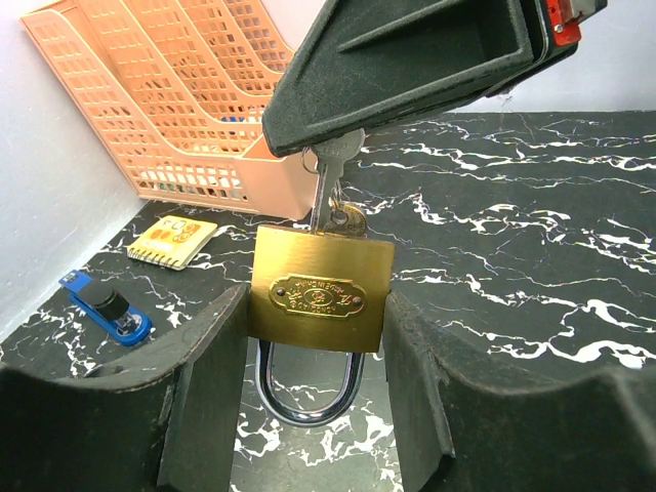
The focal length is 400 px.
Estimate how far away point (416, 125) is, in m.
0.61
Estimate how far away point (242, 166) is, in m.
0.49
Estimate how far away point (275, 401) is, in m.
0.15
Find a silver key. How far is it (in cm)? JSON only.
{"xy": [333, 153], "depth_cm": 13.5}
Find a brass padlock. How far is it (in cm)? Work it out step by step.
Location: (320, 289)
Endpoints: (252, 281), (384, 300)
Span in the image = √((384 - 252)² + (300 - 281)²) = 133 px
True span ≈ 4.5 cm
Depth = focal length × true span / span in the image = 400 × 4.5 / 133 = 13.5 cm
